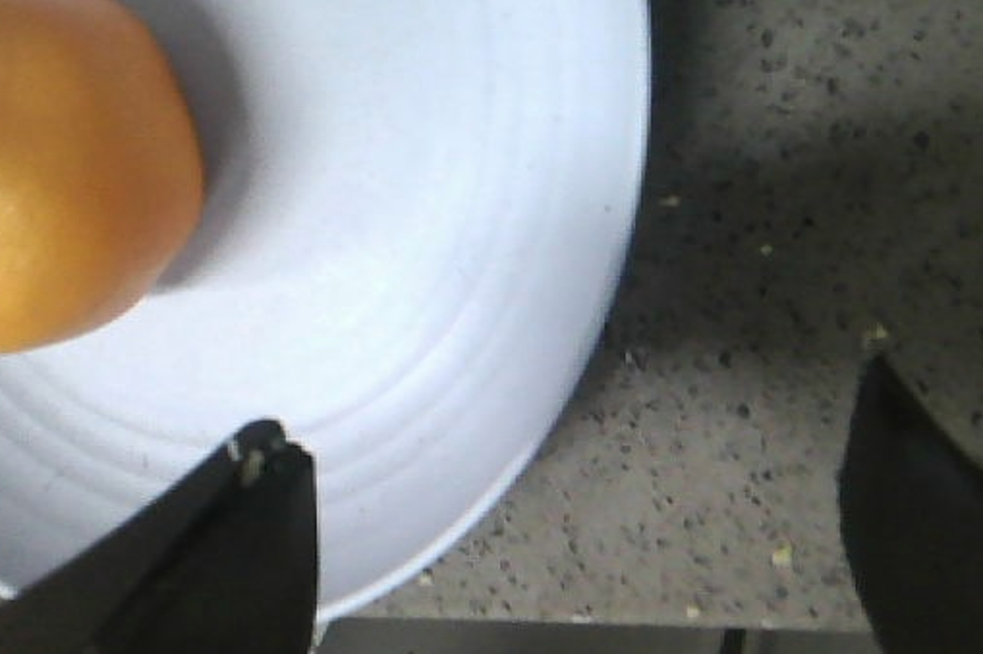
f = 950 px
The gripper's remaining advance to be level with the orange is 2.5in.
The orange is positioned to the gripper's left.
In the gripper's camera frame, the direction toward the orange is up.
